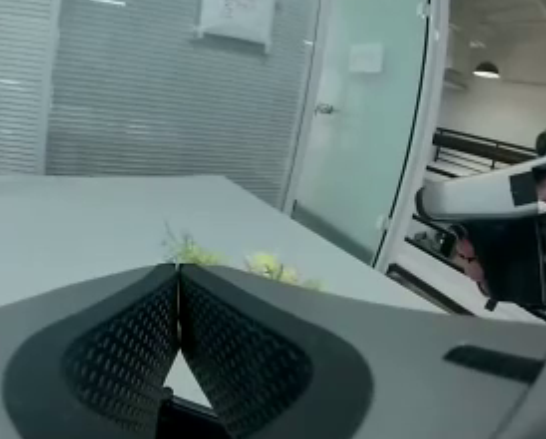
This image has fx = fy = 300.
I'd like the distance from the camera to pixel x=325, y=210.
244.9 cm
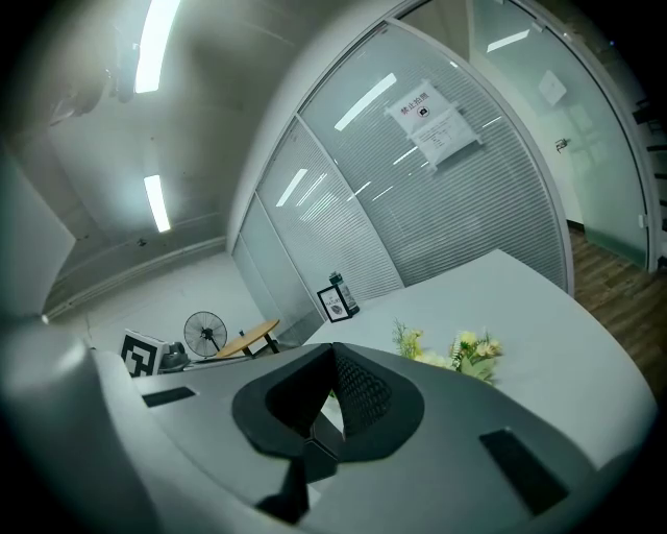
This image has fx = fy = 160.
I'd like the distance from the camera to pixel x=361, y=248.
120.7 cm
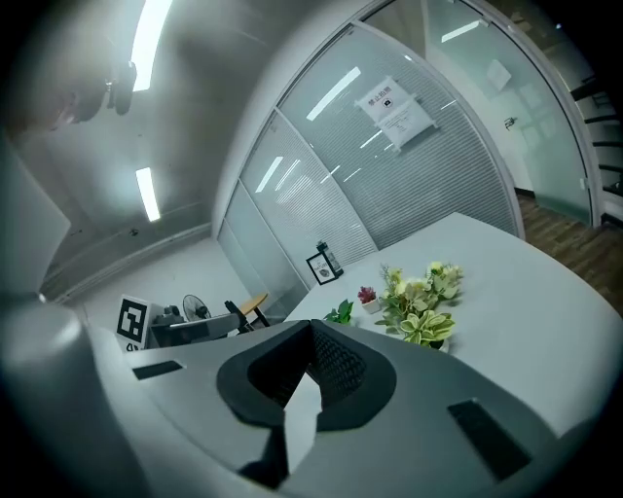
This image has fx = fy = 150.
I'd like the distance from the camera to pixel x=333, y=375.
7.2 cm
